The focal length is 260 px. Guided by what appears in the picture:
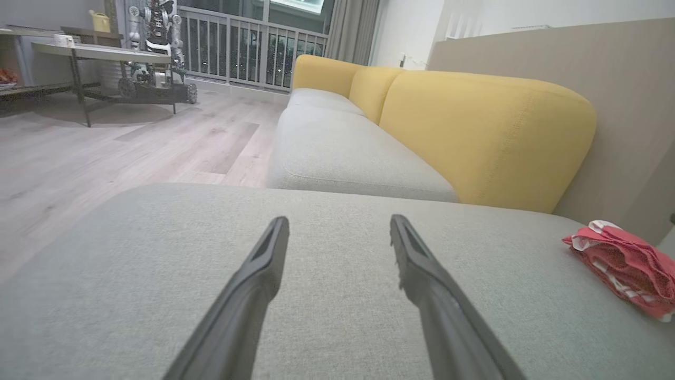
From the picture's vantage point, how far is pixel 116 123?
1.658m

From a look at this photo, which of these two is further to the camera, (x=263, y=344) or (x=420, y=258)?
(x=263, y=344)

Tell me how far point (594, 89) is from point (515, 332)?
86.1cm

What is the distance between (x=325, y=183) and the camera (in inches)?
26.53

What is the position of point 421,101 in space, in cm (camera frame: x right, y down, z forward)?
(38.5, -35.8, 115.1)

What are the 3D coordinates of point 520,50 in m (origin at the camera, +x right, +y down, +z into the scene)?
(0.762, -0.539, 1.026)

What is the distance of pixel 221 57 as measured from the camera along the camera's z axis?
3.234m

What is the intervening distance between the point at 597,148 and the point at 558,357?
0.740 metres

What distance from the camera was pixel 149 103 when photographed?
2.060 m

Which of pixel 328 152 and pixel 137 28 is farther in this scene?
pixel 137 28

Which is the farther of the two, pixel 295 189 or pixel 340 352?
pixel 295 189

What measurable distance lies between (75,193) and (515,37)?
1.889 m

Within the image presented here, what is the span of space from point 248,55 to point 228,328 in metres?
3.748

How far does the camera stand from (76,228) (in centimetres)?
31.8

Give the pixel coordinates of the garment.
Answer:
(628, 267)

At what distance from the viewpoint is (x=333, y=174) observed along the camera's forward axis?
2.250ft

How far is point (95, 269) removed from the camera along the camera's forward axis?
0.258 metres

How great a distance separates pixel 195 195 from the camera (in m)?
0.423
